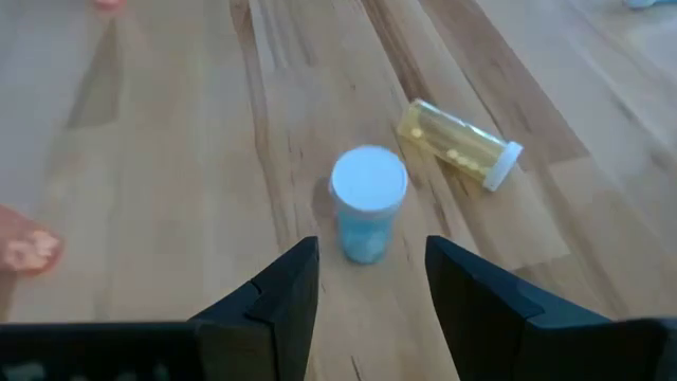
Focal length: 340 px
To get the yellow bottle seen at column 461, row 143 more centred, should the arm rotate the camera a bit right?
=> Yes
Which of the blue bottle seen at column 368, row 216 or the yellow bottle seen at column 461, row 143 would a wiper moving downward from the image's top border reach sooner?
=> The yellow bottle
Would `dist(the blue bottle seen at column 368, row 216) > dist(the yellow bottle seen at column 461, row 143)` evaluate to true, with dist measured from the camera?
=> No
